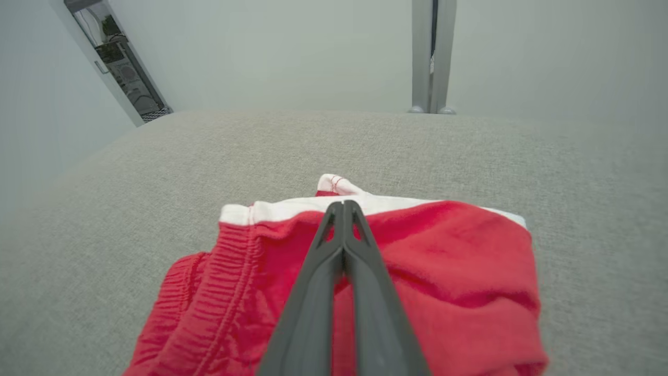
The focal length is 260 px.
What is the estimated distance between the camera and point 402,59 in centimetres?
55.8

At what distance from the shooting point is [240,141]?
33.3 cm

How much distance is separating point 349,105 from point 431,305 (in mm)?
645

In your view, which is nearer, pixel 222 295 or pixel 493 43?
pixel 222 295

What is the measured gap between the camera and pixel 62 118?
2.097ft

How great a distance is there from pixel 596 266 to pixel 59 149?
3.308 feet

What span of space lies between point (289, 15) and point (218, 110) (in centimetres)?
30.8

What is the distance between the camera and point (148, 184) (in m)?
0.30

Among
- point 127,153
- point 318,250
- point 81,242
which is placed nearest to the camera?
point 318,250

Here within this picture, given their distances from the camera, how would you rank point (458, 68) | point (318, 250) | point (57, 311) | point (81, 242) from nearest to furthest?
point (318, 250) < point (57, 311) < point (81, 242) < point (458, 68)

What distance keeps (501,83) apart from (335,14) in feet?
1.23

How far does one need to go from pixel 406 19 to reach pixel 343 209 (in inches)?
21.60

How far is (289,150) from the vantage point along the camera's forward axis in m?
0.29

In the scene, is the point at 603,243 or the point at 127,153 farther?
the point at 127,153

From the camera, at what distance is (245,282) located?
0.11 meters

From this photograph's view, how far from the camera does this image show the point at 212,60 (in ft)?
2.58

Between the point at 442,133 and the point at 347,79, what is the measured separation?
0.43 metres

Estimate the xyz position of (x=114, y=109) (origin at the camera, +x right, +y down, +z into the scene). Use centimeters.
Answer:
(-65.5, -23.1, 75.1)

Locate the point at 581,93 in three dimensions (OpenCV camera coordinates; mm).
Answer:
(460, -173, 460)

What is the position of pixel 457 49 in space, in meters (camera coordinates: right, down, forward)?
(0.246, -0.270, 0.502)

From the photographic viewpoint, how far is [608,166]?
198 mm

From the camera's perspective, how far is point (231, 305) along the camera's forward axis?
105 mm

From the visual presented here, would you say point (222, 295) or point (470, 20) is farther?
point (470, 20)
